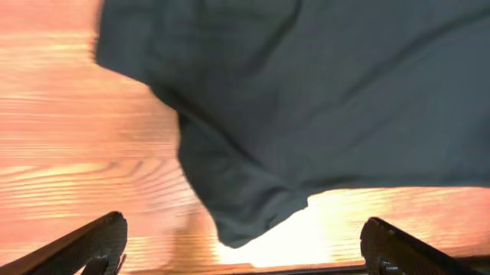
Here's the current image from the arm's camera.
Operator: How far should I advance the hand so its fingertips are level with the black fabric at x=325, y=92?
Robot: The gripper's remaining advance to be level with the black fabric at x=325, y=92 is 23.3 cm.
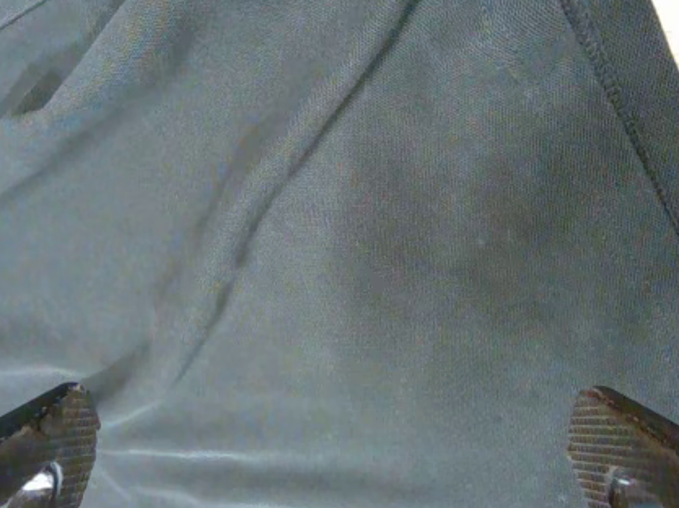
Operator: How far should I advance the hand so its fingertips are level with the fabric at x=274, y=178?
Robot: The gripper's remaining advance to be level with the fabric at x=274, y=178 is 11.5 cm.
